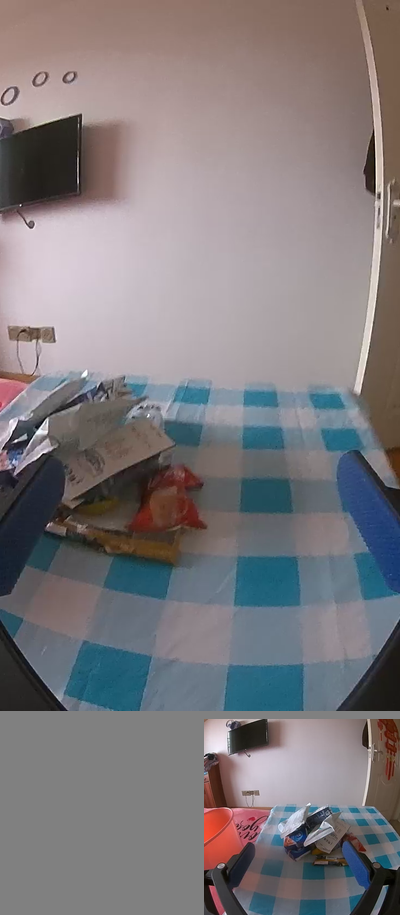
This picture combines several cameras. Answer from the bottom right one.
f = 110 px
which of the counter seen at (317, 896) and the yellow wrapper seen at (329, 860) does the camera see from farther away The yellow wrapper is further away.
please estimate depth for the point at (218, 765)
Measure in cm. 139.2 cm from the camera.
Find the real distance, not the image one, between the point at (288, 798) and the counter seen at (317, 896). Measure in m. I get 1.557 m.
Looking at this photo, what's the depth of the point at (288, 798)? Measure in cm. The point at (288, 798) sits about 166.5 cm away.
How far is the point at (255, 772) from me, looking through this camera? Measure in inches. Approximately 58.1 in.
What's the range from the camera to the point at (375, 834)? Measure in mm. That's 373 mm.
